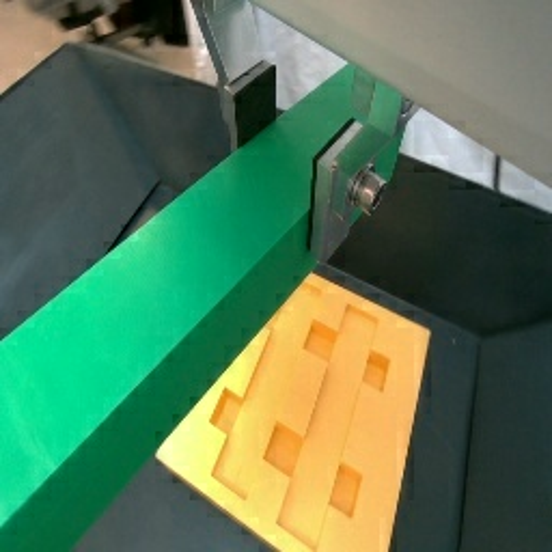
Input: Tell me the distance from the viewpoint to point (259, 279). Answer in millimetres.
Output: 114 mm.
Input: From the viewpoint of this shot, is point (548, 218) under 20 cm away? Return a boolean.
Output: False
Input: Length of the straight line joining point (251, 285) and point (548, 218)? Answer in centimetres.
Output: 36.0 cm.
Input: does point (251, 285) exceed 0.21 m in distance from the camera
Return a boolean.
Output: False
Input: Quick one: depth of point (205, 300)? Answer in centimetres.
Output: 10.0 cm.
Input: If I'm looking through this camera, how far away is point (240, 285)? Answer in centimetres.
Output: 10.6 cm.
